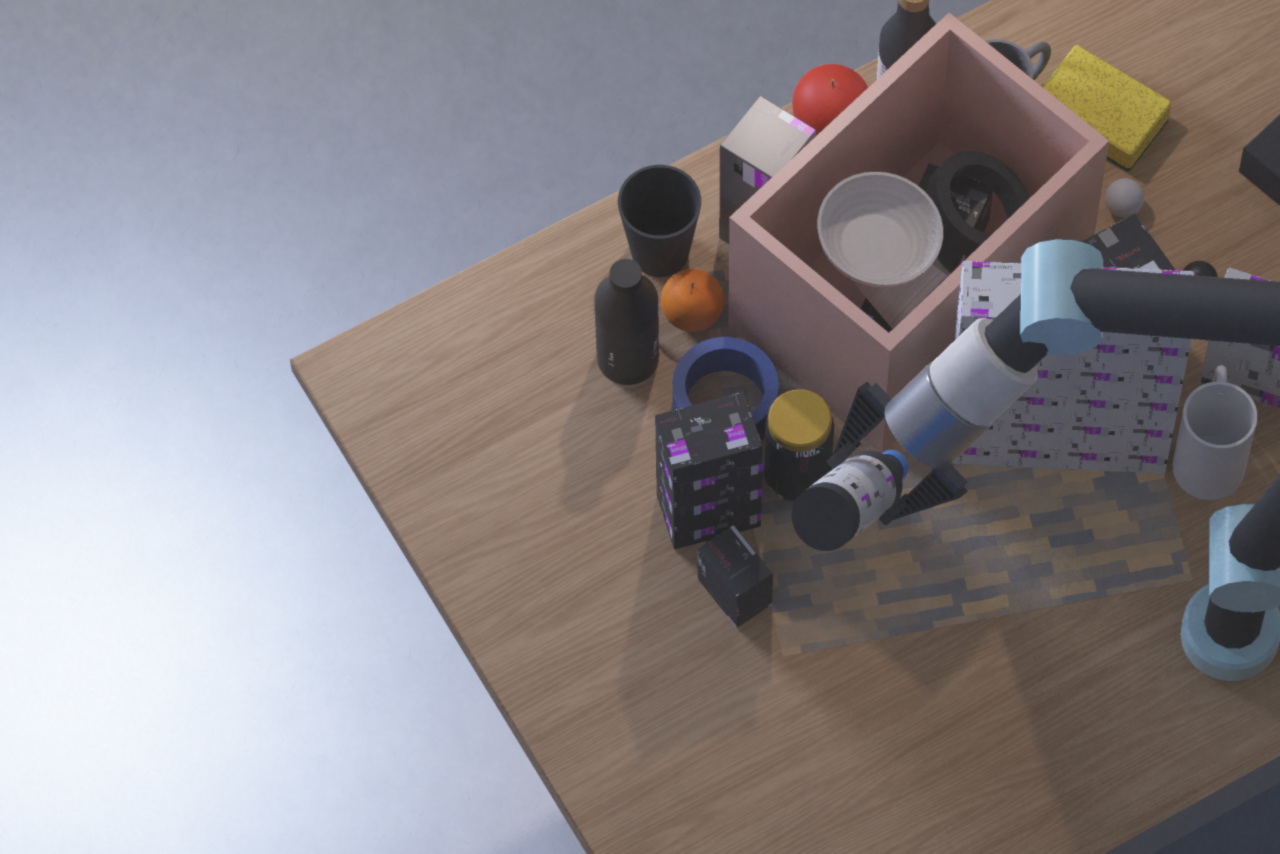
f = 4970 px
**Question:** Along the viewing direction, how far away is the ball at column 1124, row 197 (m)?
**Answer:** 4.78 metres.

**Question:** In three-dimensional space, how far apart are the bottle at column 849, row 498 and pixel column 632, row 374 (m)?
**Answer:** 0.48 metres.

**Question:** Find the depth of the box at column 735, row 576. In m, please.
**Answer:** 4.58 metres.

